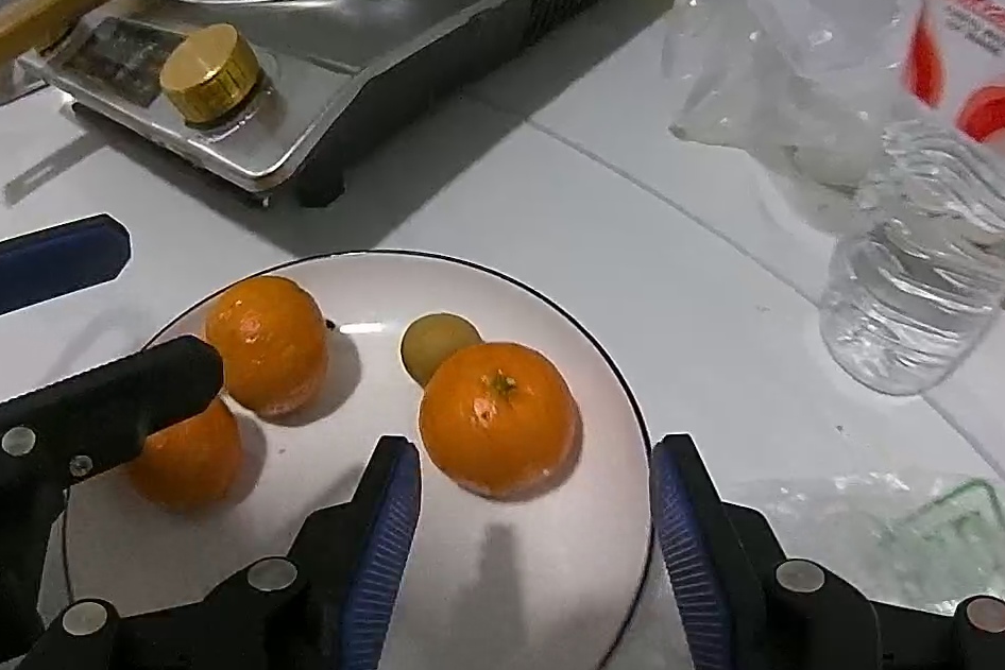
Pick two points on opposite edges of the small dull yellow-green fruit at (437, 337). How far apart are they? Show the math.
Physical size ≈ 2.5 cm
Opposite edges: (404, 365), (464, 317)
Size in the image = √((464 − 404)² + (365 − 317)²) = 77 px
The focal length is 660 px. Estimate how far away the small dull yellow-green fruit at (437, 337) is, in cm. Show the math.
Distance = focal length × physical size ÷ size in the image = 660 × 2.5 ÷ 77 = 21.4 cm
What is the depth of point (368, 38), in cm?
25.1
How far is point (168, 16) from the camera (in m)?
0.294
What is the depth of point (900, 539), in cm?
16.1
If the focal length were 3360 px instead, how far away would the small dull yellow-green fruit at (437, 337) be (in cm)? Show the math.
Distance = focal length × physical size ÷ size in the image = 3360 × 2.5 ÷ 77 = 109.1 cm
